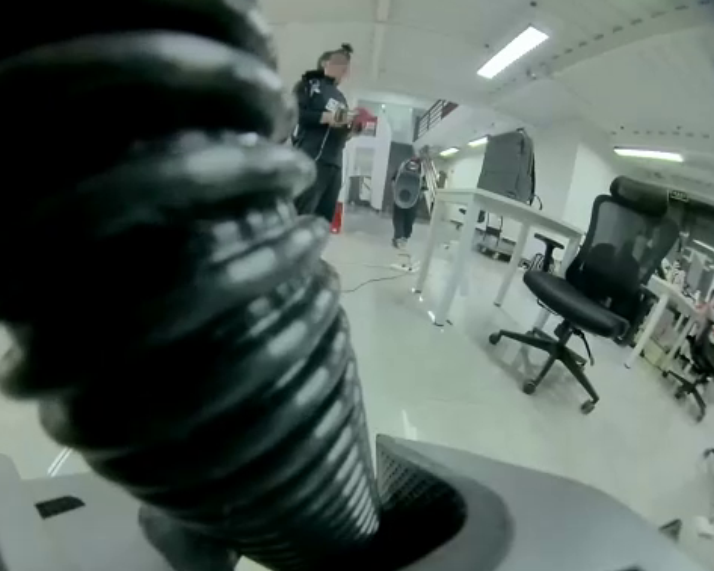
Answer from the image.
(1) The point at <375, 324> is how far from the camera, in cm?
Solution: approx. 125.9 cm
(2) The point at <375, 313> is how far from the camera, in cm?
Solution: approx. 137.4 cm
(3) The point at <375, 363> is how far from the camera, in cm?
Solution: approx. 94.9 cm
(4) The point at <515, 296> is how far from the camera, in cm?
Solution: approx. 217.5 cm
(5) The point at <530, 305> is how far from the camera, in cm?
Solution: approx. 202.8 cm
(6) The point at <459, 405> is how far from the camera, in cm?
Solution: approx. 78.4 cm
